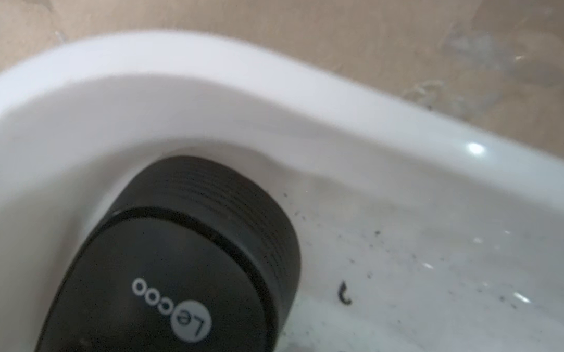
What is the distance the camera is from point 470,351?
11.9cm

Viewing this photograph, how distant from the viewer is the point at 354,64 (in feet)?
0.388

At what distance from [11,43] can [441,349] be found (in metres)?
0.170

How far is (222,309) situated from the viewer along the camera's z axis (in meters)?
0.081

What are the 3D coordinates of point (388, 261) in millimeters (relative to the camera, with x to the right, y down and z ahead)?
(30, 24, 117)

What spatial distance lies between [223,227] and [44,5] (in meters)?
0.101

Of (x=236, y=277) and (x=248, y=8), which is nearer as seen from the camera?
(x=236, y=277)

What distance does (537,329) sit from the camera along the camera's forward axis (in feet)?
0.394

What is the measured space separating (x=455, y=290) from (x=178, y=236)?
85 millimetres

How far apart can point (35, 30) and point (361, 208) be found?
0.410ft

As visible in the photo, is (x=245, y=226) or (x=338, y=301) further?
(x=338, y=301)

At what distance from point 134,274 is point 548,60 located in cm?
12.9

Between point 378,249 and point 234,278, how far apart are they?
0.172 feet

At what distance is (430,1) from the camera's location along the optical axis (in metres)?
0.120

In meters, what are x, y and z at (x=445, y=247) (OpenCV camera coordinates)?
(0.046, 0.020, 0.119)

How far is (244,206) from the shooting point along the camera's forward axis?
90 millimetres

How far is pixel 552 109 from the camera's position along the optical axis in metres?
0.123

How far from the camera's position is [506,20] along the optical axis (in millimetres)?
122

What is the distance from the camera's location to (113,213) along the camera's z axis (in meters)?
0.081

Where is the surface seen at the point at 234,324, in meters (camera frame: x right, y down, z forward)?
(-0.012, 0.033, 0.082)

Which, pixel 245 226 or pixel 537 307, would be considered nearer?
pixel 245 226
